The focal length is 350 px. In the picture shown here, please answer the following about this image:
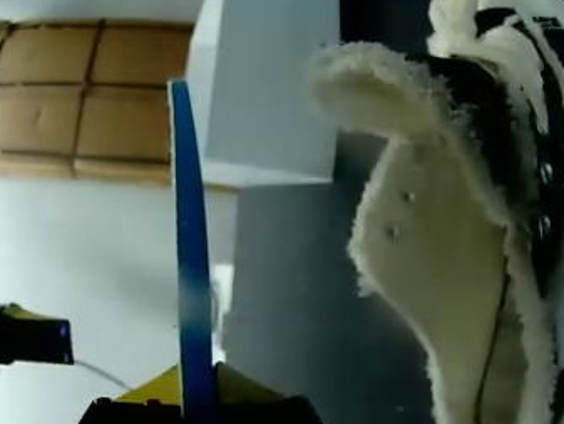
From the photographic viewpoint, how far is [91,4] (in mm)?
1470

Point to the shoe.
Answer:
(506, 227)

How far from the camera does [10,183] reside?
49.25 inches

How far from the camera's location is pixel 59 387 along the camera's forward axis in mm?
1202

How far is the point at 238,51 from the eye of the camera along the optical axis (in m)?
0.335

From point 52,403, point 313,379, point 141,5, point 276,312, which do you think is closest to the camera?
point 313,379

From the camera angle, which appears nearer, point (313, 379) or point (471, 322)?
point (471, 322)

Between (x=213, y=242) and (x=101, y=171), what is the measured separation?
22.55 inches

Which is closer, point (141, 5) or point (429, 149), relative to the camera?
point (429, 149)

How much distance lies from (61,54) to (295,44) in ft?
4.884

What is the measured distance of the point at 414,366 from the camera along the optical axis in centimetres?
22.7

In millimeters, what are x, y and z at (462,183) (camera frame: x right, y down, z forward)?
(83, -14, 146)

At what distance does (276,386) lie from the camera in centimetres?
44.2

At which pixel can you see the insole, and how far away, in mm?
[189,329], 80 mm

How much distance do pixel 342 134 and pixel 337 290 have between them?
160mm

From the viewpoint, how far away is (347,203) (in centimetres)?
35.1

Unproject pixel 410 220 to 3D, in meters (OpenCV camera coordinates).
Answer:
(0.057, 0.003, 0.148)

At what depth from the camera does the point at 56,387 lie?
1196 millimetres

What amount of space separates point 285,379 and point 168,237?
46.40 inches
